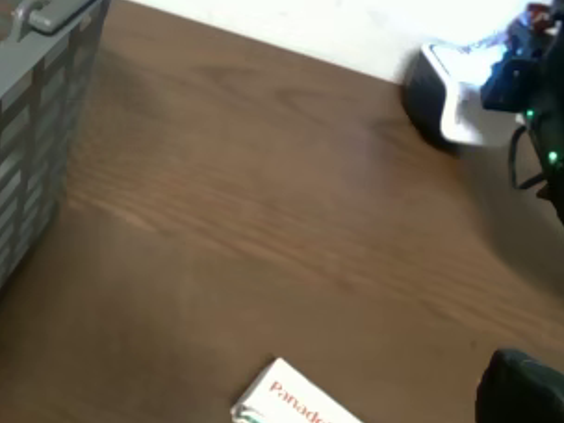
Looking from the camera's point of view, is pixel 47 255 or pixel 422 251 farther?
pixel 422 251

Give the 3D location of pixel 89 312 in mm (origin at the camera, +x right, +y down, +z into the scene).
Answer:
(-145, 76, 442)

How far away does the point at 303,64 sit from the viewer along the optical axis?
0.746 m

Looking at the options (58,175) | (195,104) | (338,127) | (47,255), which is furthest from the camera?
(338,127)

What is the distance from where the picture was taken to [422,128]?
72.9cm

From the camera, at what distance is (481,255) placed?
0.626m

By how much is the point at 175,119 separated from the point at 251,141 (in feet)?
0.268

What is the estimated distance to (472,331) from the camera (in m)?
0.559

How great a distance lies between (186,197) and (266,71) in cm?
23.8

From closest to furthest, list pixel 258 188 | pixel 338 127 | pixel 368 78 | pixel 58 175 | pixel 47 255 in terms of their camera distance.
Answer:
pixel 58 175
pixel 47 255
pixel 258 188
pixel 338 127
pixel 368 78

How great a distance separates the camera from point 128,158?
552 mm

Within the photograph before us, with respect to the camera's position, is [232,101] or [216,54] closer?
[232,101]

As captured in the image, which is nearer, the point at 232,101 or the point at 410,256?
the point at 410,256

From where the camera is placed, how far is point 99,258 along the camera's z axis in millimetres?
474

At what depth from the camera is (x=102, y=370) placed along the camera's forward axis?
0.419 metres

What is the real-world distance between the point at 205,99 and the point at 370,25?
232 millimetres

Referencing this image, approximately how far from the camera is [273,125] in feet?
2.141

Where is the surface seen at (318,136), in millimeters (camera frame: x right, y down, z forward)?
(36, -82, 665)

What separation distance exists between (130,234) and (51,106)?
0.219 meters

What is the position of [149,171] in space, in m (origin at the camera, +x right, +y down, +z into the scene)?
(-0.125, -0.037, 0.551)

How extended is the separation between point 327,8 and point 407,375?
0.433m

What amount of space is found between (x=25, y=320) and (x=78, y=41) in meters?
0.230

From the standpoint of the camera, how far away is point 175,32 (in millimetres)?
709
